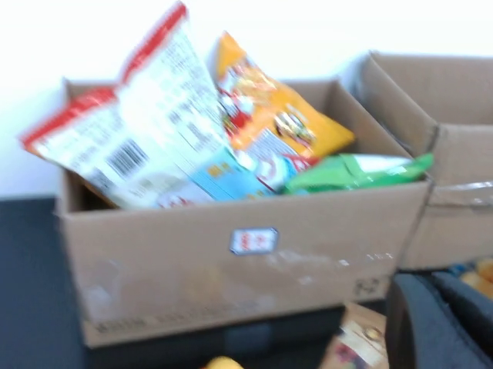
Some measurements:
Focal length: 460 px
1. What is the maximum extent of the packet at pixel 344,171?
Around 0.120 meters, longest side.
